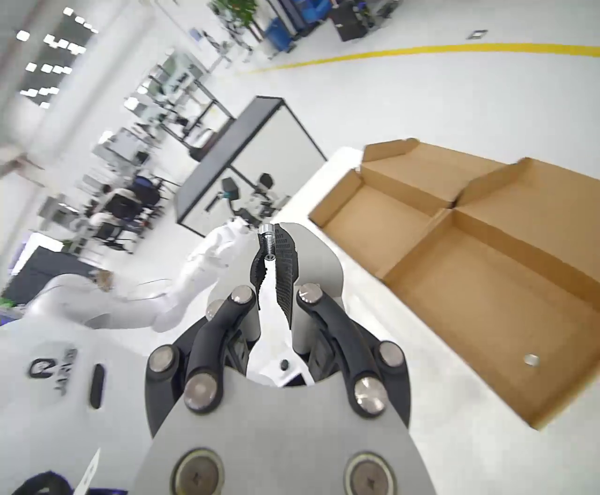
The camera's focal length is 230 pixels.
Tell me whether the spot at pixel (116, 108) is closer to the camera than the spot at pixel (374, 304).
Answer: nope
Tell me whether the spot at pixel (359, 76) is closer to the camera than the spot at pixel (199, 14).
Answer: yep
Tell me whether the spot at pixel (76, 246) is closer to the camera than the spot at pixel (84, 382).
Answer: nope
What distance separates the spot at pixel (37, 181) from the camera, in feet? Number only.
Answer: 16.2
